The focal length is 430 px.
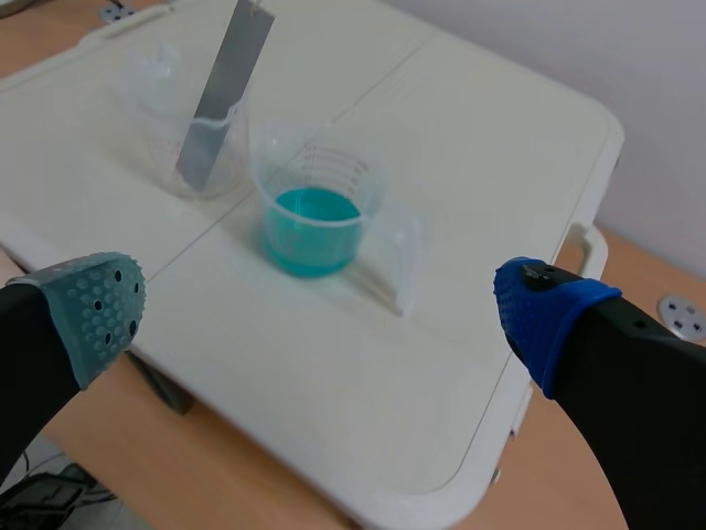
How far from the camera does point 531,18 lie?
0.608 m

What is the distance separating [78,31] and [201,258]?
2.471ft

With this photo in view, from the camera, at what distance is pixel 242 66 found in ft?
1.070

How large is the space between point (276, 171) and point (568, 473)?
50.0 cm

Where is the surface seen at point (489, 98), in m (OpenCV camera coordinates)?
(0.164, -0.207, 0.542)

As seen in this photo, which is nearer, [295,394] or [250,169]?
[295,394]

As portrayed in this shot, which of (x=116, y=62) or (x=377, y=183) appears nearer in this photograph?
(x=377, y=183)

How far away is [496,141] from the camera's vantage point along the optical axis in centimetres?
49.8

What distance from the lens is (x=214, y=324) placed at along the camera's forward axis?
322 millimetres

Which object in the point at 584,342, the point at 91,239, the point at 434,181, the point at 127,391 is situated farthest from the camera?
the point at 127,391

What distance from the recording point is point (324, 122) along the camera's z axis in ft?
1.539

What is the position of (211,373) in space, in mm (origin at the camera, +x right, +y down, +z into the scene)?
(-104, 78, 302)

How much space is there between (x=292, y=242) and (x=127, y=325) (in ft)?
0.696

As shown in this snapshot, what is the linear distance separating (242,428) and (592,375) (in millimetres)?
257

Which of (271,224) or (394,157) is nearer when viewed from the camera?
(271,224)

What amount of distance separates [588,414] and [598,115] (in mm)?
593

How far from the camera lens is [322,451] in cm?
28.7

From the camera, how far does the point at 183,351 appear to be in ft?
1.008

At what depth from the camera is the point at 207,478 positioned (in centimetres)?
46.4

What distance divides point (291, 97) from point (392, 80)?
0.434 feet

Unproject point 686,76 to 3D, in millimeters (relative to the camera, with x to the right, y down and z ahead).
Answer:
(434, -246, 564)

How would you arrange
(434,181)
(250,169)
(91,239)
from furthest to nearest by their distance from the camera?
1. (434,181)
2. (250,169)
3. (91,239)

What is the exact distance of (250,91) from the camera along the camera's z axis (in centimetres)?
47.8
